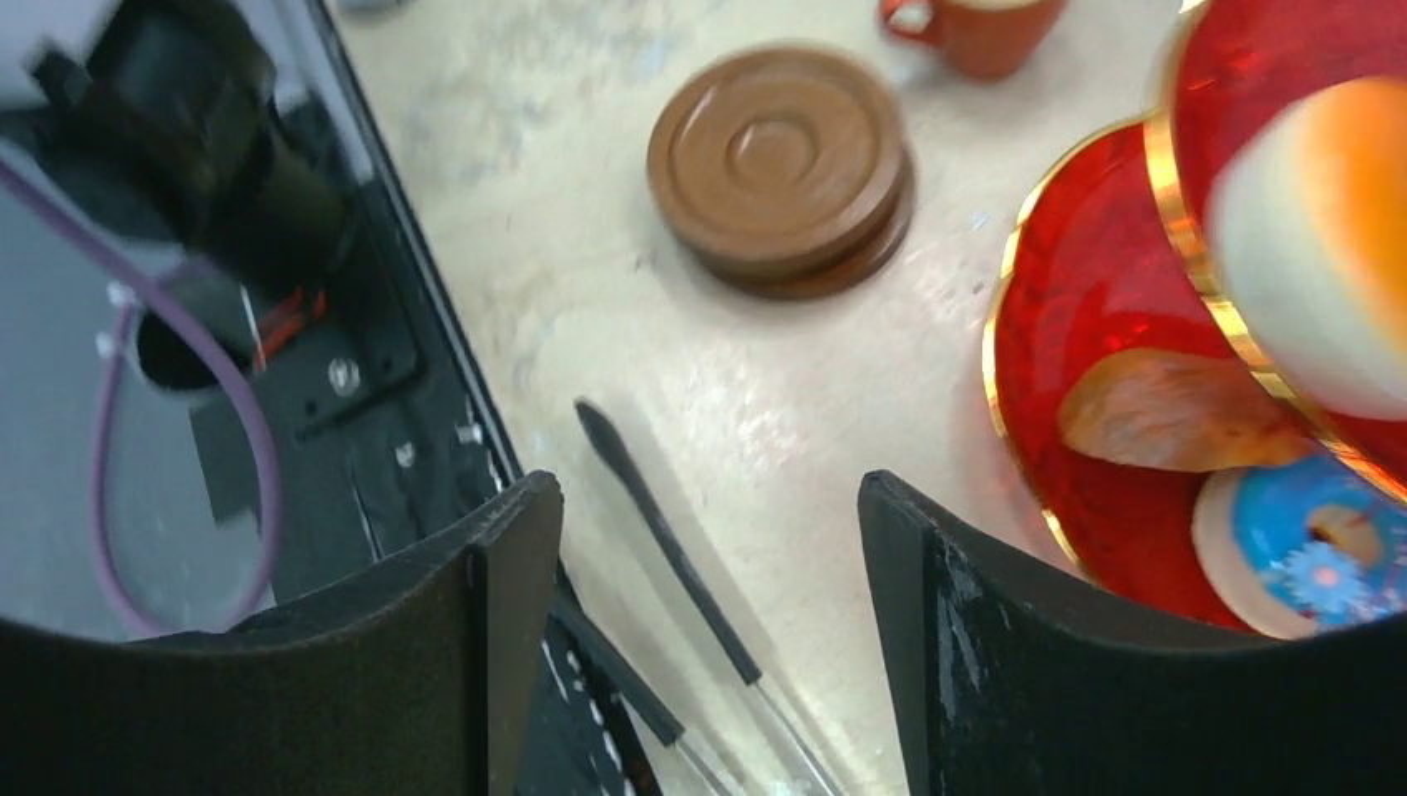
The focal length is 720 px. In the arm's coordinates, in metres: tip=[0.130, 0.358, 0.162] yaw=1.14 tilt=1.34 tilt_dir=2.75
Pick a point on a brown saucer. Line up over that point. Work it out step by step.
Brown saucer: pixel (778, 158)
Going straight down, the gripper lands at: (784, 603)
Gap right in the image ~ 0.011 m
Gap up in the image ~ 0.178 m
Image right, in the arm's axes = (cos(yaw), sin(yaw)) = (cos(1.14), sin(1.14)) = (0.418, 0.909)
Image up, in the arm's axes = (-sin(yaw), cos(yaw)) = (-0.909, 0.418)
Move = gap right * image right + gap up * image up = 0.011 * (0.418, 0.909) + 0.178 * (-0.909, 0.418) = (-0.157, 0.084) m
Goal = tip + move = (0.130, 0.358) + (-0.157, 0.084) = (-0.027, 0.442) m
Length of the move = sqrt((-0.157)**2 + 0.084**2) = 0.178 m
Already lined up (within 0.02 m)? 0.178 >= 0.02, so no
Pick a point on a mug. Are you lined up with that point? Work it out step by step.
Mug: pixel (984, 33)
Going straight down, the gripper lands at: (784, 603)
Gap right in the image ~ 0.100 m
Gap up in the image ~ 0.220 m
Image right, in the arm's axes = (cos(yaw), sin(yaw)) = (cos(1.14), sin(1.14)) = (0.418, 0.909)
Image up, in the arm's axes = (-sin(yaw), cos(yaw)) = (-0.909, 0.418)
Move = gap right * image right + gap up * image up = 0.100 * (0.418, 0.909) + 0.220 * (-0.909, 0.418) = (-0.158, 0.183) m
Goal = tip + move = (0.130, 0.358) + (-0.158, 0.183) = (-0.028, 0.541) m
Length of the move = sqrt((-0.158)**2 + 0.183**2) = 0.242 m
Lined up (within 0.02 m)? 0.242 >= 0.02, so no
